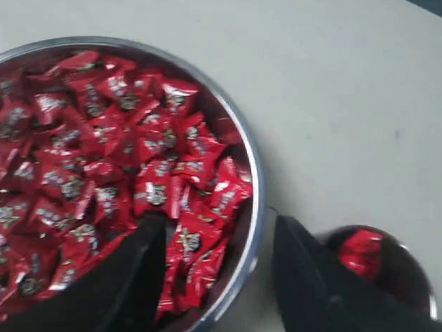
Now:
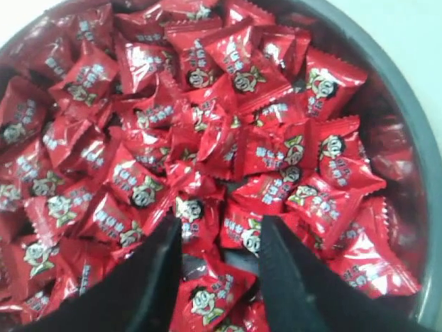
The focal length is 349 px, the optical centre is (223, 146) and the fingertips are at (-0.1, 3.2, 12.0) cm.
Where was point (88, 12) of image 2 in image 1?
[5, 75]
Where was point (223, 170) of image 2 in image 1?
[125, 160]
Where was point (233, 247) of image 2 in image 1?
[144, 209]
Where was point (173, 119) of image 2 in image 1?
[81, 137]
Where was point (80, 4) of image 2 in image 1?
out of view
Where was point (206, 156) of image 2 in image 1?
[111, 151]
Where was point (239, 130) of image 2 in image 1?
[130, 131]
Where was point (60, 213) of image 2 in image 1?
[6, 218]
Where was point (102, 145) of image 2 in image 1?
[29, 165]
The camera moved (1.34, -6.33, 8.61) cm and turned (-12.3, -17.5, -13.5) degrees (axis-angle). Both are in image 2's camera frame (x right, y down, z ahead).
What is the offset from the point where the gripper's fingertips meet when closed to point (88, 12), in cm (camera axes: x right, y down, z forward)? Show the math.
Same point in image 1: (5, 75)
Lens distortion: small
With the camera's turn undone = (5, 75) rotated by (12.3, 17.5, 13.5) degrees = (150, -29)
Parallax in x = 150 - 88 = 62 px
Pixels from centre = 150 - 223 = -73 px
Depth = (focal length × move right - pixels from centre × move ahead) / parallax = (349 × 1.34 - (-73) × 8.61) / 62 = (467.66 - (-628.53)) / 62 = 1096.19 / 62 = 17.7 cm
Right of the camera = (x - centre x) × depth / focal length = (88 - 223) × 17.7 / 349 = -6.8 cm
Down from the camera = (y - centre y) × depth / focal length = (12 - 146) × 17.7 / 349 = -6.8 cm
From the fingertips = (right, down, depth) - fingertips = (-6.8, -6.8, 17.7) - (-0.1, 3.2, 12.0) = (-6.7, -10.0, 5.7) cm
Is that point where the fingertips would close? no
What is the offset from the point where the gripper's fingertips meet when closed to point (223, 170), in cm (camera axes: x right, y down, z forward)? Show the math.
Same point in image 1: (125, 160)
Lens distortion: small
With the camera's turn undone = (125, 160) rotated by (12.3, 17.5, 13.5) degrees = (241, 75)
Parallax in y = 75 - 170 = -95 px
Pixels from centre = 75 - 146 = -71 px
Depth = (focal length × move down - pixels from centre × move ahead) / parallax = (349 × (-6.33) - (-71) × 8.61) / (-95) = (-2209.17 - (-611.31)) / (-95) = -1597.86 / (-95) = 16.8 cm
Right of the camera = (x - centre x) × depth / focal length = (223 - 223) × 16.8 / 349 = 0.0 cm
Down from the camera = (y - centre y) × depth / focal length = (170 - 146) × 16.8 / 349 = 1.2 cm
From the fingertips = (right, down, depth) - fingertips = (0.0, 1.2, 16.8) - (-0.1, 3.2, 12.0) = (0.1, -2.0, 4.8) cm
Is that point where the fingertips would close? no
